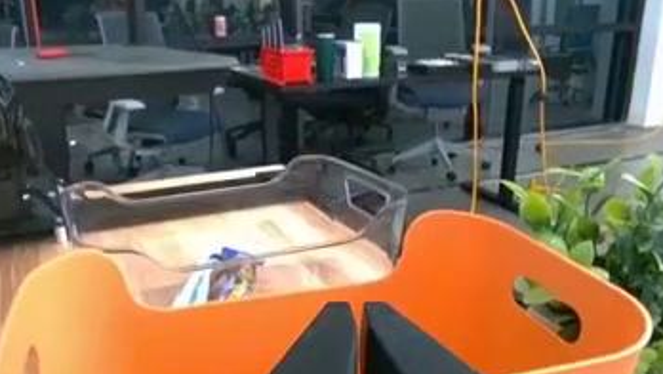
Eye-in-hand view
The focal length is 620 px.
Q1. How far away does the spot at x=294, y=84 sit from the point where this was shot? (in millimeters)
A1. About 2694 millimeters

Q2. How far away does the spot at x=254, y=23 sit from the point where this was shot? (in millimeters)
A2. About 3650 millimeters

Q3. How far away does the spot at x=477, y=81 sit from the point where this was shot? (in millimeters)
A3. About 2903 millimeters

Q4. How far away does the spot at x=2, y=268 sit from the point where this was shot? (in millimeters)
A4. About 621 millimeters

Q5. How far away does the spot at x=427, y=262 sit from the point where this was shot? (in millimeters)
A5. About 418 millimeters

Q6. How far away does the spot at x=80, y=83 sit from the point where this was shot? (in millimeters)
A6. About 1112 millimeters

